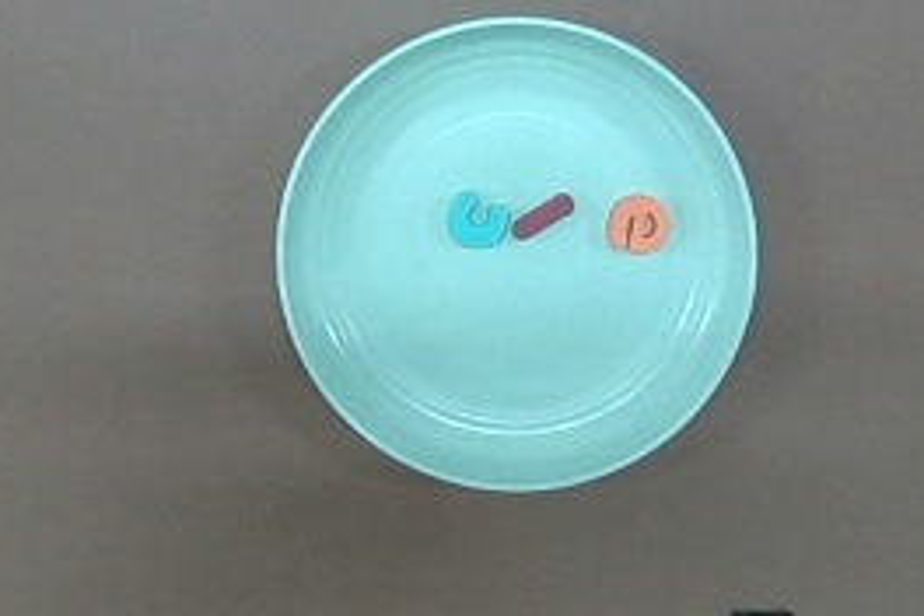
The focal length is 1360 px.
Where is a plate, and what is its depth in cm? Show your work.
Pixel: (533, 358)
Endpoints: (278, 253), (754, 253)
Size in the image = 754 - 278 = 476 px
Physical size: about 19.5 cm
Depth = focal length * physical size / size in the image = 1360 * 19.5 / 476 = 55.7 cm
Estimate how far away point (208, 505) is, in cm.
59.5
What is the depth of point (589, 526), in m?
0.591
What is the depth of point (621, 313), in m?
0.576
